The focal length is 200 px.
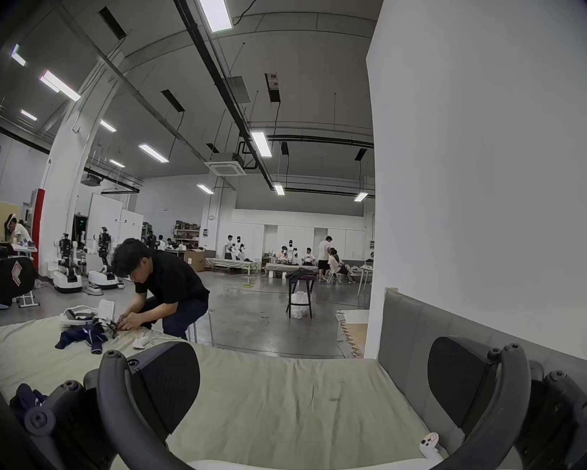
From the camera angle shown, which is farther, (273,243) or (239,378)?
(273,243)

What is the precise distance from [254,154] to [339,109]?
2880mm

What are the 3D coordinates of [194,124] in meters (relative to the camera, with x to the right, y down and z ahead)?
(-3.647, -3.957, 6.148)

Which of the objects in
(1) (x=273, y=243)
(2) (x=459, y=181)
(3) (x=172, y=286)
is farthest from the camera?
(1) (x=273, y=243)

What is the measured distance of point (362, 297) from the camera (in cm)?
458.4

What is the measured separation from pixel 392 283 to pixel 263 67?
5.458 m

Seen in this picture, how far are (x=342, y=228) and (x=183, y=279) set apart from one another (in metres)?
7.488

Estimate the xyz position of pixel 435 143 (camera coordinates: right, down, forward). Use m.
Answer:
(0.552, -0.369, 0.620)

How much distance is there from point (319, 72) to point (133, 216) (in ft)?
20.625

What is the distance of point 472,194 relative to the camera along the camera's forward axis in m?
0.434

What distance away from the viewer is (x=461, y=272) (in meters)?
0.464

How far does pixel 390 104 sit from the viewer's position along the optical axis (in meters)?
1.073

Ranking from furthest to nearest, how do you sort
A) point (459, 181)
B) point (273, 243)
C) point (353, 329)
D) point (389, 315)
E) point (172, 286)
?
1. point (273, 243)
2. point (353, 329)
3. point (172, 286)
4. point (389, 315)
5. point (459, 181)

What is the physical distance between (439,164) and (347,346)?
6.635ft

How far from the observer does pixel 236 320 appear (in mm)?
2724

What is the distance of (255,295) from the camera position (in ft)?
14.588

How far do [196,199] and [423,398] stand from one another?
964.9 centimetres

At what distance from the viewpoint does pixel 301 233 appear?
8166 millimetres

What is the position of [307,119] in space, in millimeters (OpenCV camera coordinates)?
(397, -3739, 5944)

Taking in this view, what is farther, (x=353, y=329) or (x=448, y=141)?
(x=353, y=329)

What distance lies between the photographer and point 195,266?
705.5cm

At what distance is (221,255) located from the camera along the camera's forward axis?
26.624 feet
